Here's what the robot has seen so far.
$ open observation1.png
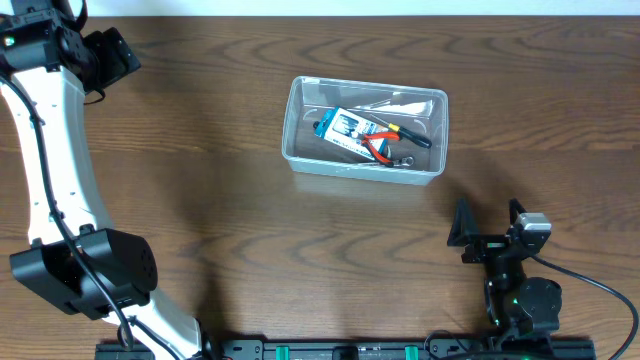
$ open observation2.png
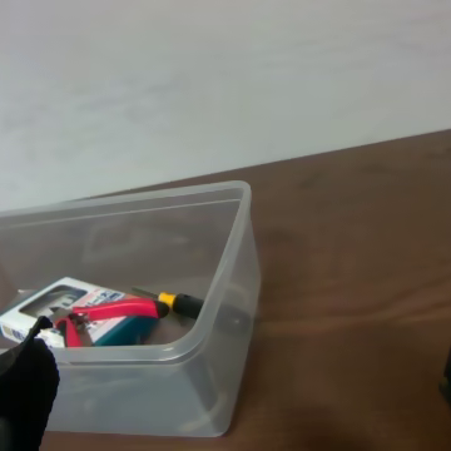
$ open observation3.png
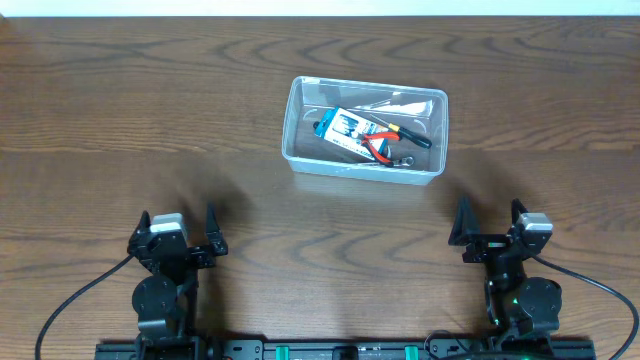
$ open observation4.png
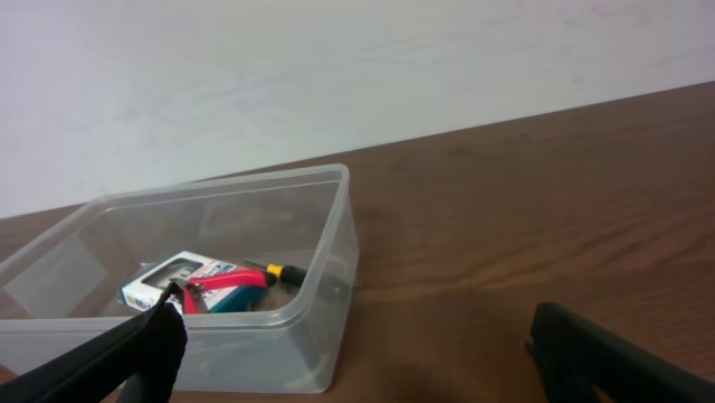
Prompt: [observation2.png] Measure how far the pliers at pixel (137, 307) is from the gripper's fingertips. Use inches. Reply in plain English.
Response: The distance from the fingertips to the pliers at pixel (137, 307) is 10.8 in.

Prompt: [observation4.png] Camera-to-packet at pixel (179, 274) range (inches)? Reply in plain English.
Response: The packet at pixel (179, 274) is at a depth of 14.6 in.

